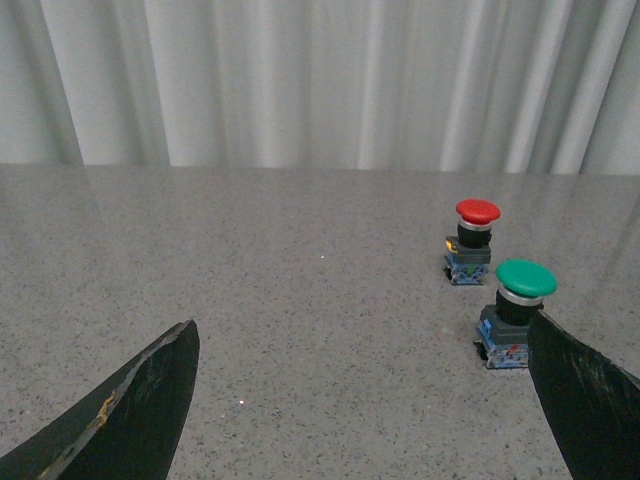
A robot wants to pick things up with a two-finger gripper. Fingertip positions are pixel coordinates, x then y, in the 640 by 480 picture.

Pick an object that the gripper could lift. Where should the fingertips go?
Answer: [[472, 294], [563, 323]]

